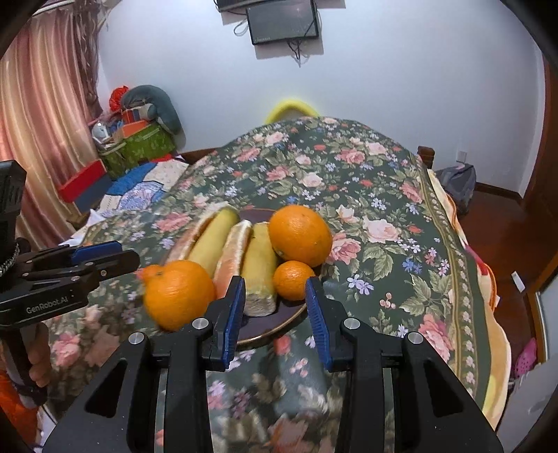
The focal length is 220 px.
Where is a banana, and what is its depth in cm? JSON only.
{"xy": [260, 258], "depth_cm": 20.4}
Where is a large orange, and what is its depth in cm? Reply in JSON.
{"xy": [299, 235], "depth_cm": 18.2}
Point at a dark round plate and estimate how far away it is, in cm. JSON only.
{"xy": [256, 331], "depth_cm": 16.6}
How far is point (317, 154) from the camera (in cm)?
44.4
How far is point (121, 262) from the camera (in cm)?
14.3
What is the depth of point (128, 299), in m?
0.221
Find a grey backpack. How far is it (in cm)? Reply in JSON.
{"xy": [454, 175], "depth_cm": 90.6}
